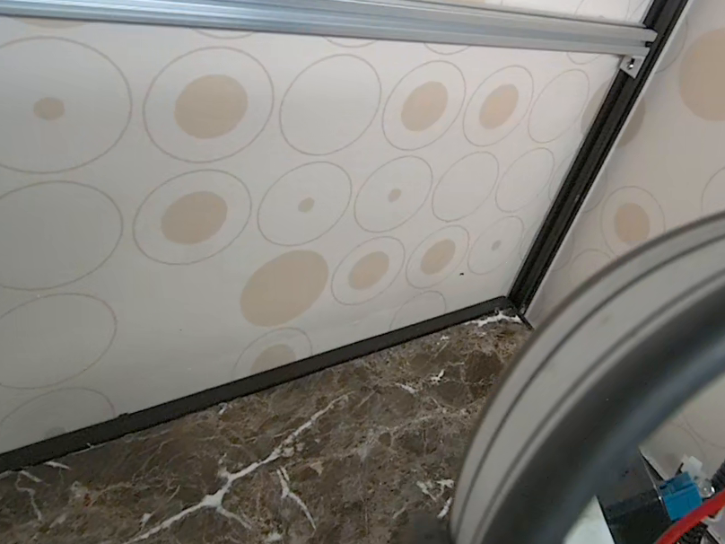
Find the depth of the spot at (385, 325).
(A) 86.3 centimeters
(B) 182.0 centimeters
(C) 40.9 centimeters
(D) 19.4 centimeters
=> (A)
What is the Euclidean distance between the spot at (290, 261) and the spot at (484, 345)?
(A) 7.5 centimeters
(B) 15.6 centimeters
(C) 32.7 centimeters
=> (C)
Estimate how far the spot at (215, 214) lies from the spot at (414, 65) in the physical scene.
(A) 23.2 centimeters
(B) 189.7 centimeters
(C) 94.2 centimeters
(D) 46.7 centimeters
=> (A)
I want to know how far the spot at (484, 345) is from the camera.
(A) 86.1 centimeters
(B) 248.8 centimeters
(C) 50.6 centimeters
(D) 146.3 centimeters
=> (A)
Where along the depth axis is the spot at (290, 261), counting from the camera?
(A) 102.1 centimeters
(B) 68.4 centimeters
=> (B)
